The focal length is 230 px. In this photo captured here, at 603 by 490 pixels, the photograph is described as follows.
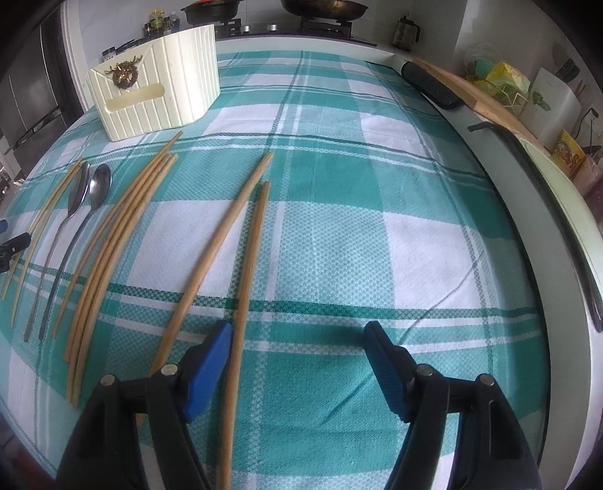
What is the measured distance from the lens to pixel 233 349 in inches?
4.45

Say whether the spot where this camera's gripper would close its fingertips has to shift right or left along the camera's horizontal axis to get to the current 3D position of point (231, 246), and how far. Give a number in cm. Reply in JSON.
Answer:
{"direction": "left", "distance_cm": 4.4}

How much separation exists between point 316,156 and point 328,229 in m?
0.09

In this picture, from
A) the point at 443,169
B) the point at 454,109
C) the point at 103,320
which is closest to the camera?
the point at 103,320

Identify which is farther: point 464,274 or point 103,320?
point 464,274

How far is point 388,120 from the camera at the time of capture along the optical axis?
25.1 centimetres

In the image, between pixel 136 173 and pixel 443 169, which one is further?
pixel 443 169

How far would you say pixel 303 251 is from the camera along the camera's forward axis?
0.15 meters

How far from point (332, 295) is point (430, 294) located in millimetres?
68

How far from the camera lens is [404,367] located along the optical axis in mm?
75

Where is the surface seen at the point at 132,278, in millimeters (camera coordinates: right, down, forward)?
(-114, 12, 131)

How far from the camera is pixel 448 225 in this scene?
167 millimetres

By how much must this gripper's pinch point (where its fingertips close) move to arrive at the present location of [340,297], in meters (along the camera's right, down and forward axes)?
(0.024, -0.015, 0.004)

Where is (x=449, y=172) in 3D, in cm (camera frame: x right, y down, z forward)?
(17.2, -10.1, 20.8)

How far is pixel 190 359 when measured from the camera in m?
0.07

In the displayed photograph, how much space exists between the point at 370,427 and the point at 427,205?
176 mm

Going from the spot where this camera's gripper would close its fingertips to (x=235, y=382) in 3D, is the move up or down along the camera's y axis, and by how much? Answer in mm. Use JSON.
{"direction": "down", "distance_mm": 27}

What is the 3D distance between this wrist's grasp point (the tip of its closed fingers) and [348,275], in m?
0.04

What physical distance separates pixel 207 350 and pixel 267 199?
119 mm

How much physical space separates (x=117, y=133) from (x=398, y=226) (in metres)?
0.36

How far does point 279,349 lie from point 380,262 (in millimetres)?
84

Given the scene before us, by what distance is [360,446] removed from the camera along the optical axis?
9.1 cm

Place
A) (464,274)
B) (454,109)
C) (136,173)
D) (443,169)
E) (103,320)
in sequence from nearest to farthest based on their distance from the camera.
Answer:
(103,320)
(464,274)
(136,173)
(443,169)
(454,109)

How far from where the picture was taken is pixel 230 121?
0.746 ft

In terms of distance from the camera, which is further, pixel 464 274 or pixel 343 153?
pixel 343 153

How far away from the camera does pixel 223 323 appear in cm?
10.4

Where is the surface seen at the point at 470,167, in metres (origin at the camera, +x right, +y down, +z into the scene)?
(0.227, -0.122, 0.223)
